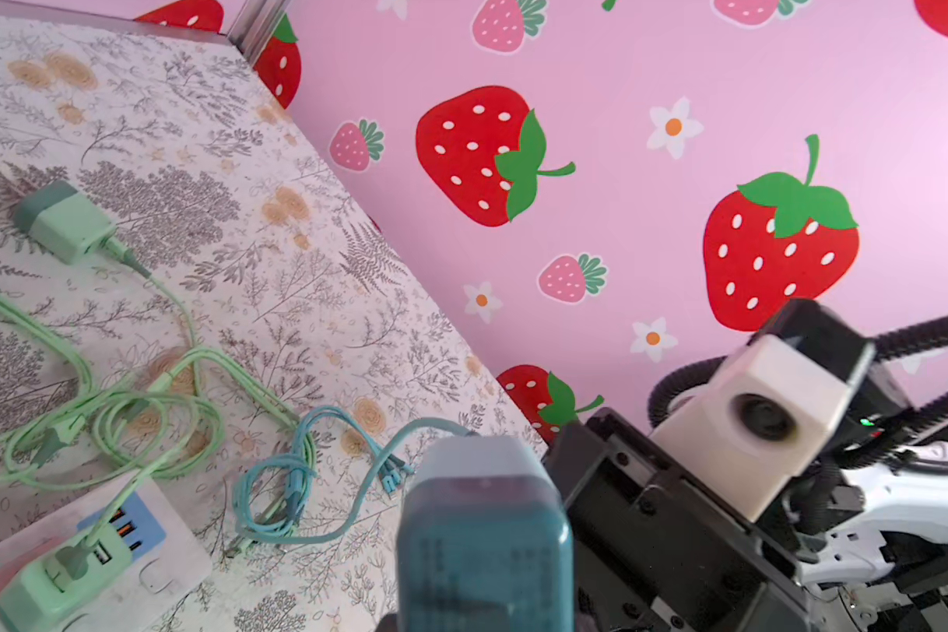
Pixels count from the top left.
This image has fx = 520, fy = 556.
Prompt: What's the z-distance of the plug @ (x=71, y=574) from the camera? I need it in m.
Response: 0.225 m

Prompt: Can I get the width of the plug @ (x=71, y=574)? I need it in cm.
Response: 2.7 cm

